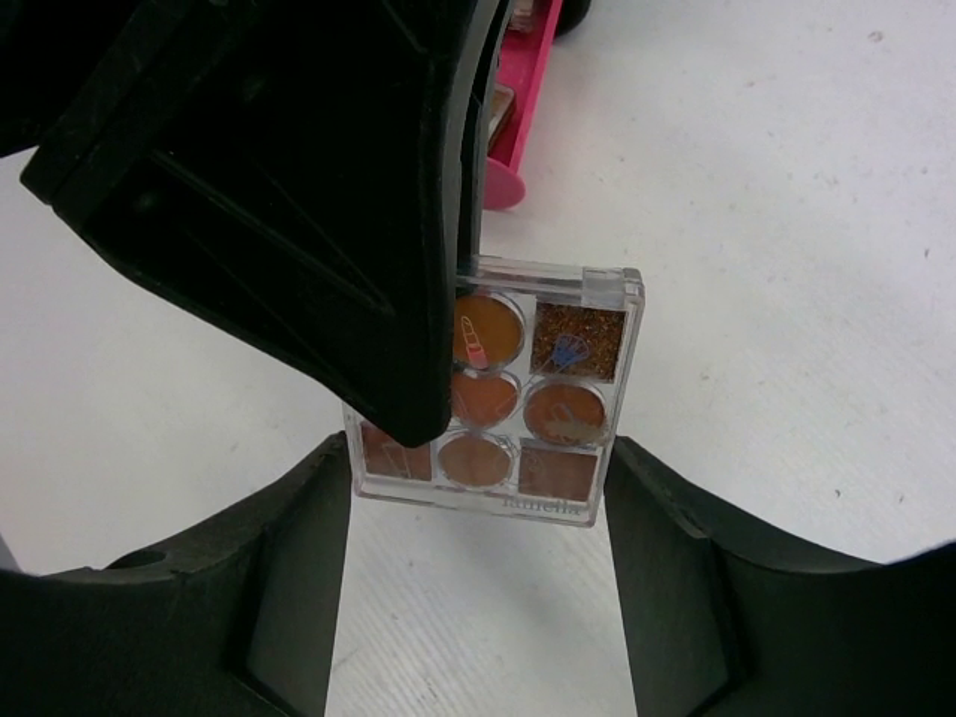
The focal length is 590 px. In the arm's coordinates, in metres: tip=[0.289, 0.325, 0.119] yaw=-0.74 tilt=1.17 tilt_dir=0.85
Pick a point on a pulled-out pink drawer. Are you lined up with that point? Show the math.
Pulled-out pink drawer: at (526, 90)
Going straight down, the gripper lands at: (477, 454)
Error right in the image ≈ 0.022 m
Error up in the image ≈ 0.218 m
Image right, in the arm's axes = (cos(yaw), sin(yaw)) = (cos(-0.74), sin(-0.74)) = (0.738, -0.674)
Image up, in the arm's axes = (-sin(yaw), cos(yaw)) = (0.674, 0.738)
Move = error right × image right + error up × image up = 0.022 × (0.738, -0.674) + 0.218 × (0.674, 0.738) = (0.163, 0.146) m
Target = tip + move = (0.289, 0.325) + (0.163, 0.146) = (0.452, 0.471) m
Length of the move = √(0.163² + 0.146²) = 0.219 m
Lined up (within 0.02 m)? 0.219 ≥ 0.02, so no
